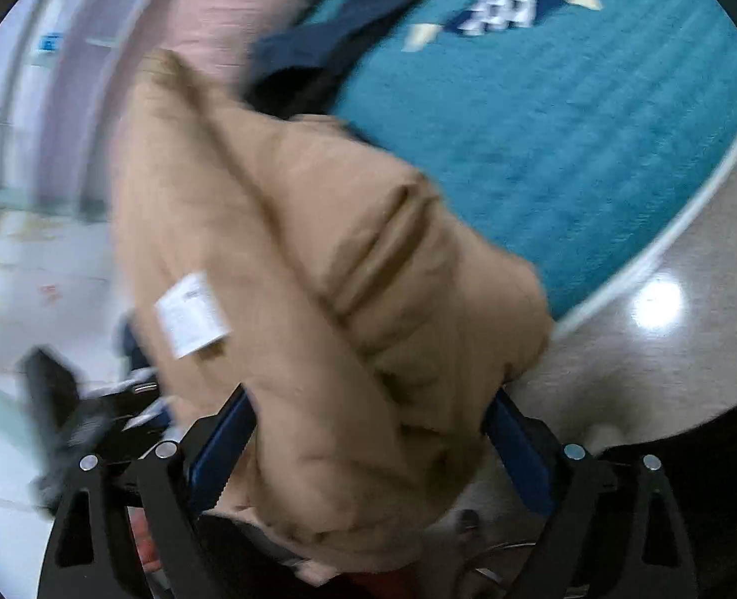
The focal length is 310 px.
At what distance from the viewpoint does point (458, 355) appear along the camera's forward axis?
0.095 meters

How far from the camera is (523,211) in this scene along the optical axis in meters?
0.152

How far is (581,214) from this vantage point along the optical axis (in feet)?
0.446

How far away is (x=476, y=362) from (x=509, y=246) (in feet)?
0.302

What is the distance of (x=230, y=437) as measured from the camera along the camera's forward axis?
0.268 feet

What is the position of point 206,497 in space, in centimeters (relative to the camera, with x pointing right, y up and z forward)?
(-4.5, -5.5, 6.4)

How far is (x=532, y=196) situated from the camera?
0.149 m

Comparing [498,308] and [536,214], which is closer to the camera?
[498,308]

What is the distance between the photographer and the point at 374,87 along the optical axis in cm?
23.5

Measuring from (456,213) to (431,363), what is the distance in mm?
116

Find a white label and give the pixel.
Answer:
(192,314)

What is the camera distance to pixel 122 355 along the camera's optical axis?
0.580 m

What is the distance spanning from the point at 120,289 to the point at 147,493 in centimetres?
89.0

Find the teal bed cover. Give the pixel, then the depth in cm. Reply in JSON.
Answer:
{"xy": [567, 129], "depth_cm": 13.1}

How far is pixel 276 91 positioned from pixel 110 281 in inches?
42.09

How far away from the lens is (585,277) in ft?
0.445

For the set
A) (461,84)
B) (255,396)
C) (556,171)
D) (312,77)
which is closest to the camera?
(255,396)

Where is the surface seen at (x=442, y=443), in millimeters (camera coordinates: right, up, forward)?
(27, -51, 99)

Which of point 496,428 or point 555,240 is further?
point 555,240
